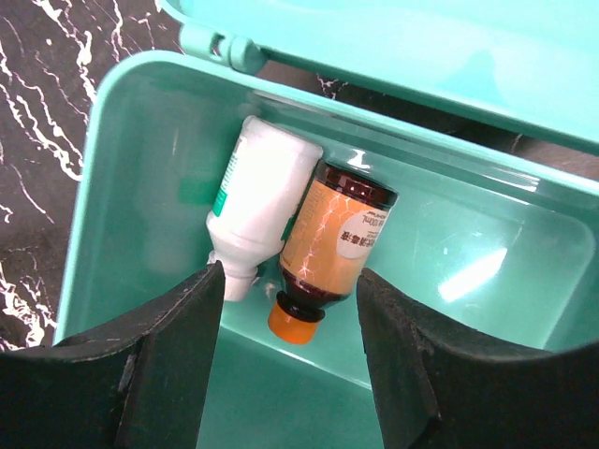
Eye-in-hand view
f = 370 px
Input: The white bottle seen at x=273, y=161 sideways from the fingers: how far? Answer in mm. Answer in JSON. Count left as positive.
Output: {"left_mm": 8}
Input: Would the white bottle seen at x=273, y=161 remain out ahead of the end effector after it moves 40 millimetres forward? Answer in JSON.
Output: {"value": true}
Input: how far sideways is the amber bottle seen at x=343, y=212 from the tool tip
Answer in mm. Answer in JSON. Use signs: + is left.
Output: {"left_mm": -26}
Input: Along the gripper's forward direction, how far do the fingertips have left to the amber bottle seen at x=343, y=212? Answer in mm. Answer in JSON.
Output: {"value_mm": 36}
